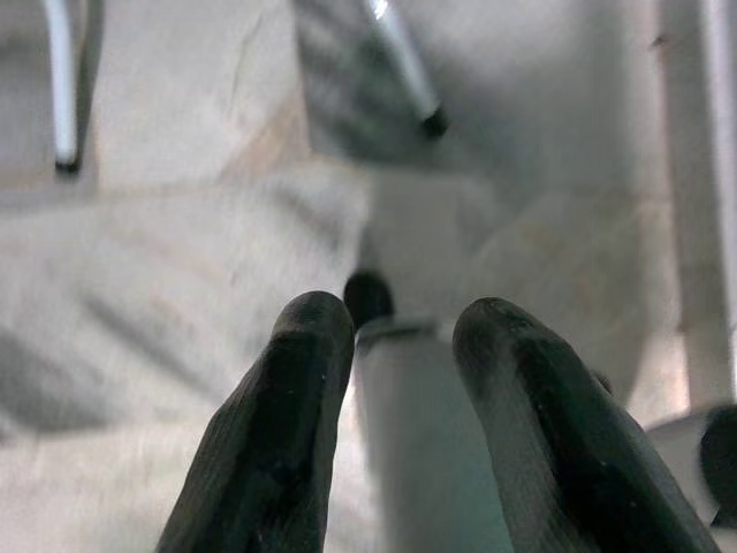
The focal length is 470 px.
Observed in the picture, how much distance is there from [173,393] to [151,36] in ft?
1.57

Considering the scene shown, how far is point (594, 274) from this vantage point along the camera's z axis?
2.126ft

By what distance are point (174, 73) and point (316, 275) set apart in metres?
0.33

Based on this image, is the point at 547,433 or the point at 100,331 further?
the point at 100,331

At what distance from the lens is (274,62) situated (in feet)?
2.02

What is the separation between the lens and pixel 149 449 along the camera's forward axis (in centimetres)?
64.5

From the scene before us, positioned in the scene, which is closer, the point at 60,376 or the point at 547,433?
the point at 547,433

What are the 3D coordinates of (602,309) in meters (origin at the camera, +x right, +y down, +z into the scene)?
(0.325, 0.046, 0.652)

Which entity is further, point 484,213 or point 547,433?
point 484,213

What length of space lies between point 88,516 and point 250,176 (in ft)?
1.72

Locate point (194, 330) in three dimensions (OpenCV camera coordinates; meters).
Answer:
(-0.241, 0.073, 0.639)

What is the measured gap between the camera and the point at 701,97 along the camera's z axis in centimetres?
55.6

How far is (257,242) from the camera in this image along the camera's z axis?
24.91 inches

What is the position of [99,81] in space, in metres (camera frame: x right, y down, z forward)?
(-0.356, -0.257, 0.613)

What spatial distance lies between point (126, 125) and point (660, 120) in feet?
2.35

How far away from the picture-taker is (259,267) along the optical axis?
0.64 metres

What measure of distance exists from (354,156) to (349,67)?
11.5cm

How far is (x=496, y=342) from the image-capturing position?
0.08m

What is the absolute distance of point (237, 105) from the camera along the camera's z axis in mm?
617

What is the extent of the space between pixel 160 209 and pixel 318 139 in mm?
231

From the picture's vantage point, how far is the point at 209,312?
25.13 inches
